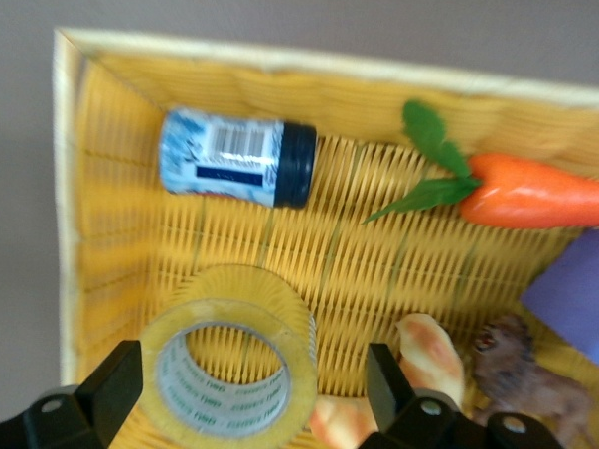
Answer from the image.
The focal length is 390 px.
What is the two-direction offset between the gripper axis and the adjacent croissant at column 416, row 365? 3.7 inches right, then 1.8 inches down.
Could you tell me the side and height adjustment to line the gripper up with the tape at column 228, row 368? 1.1 inches left, then 2.6 inches down.
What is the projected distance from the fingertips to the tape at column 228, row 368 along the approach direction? About 4.3 inches.
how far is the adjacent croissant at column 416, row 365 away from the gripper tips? About 5.0 inches.
